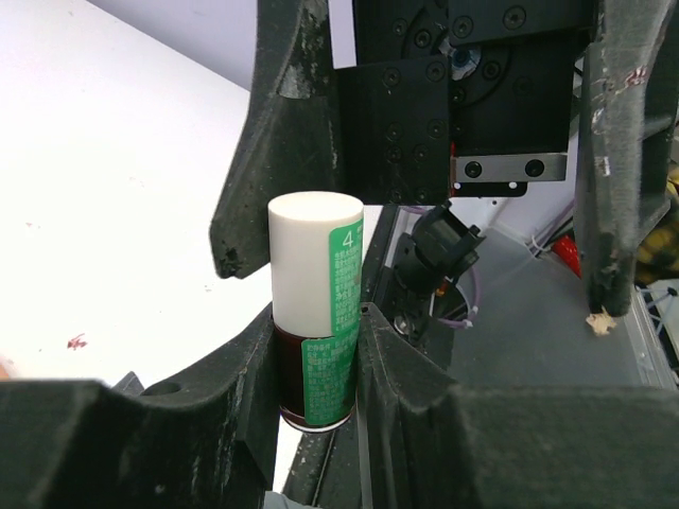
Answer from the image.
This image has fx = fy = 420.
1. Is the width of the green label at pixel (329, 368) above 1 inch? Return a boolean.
false
